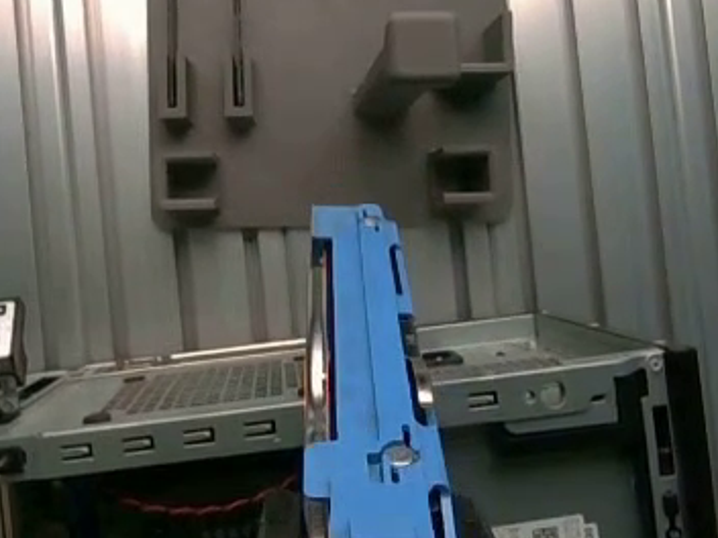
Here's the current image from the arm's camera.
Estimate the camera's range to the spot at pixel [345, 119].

18.1 inches

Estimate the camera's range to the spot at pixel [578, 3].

18.8 inches

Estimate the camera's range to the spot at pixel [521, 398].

12.0 inches

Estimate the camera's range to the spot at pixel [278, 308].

18.3 inches

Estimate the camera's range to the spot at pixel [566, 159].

18.9 inches

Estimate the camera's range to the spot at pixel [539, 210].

18.9 inches

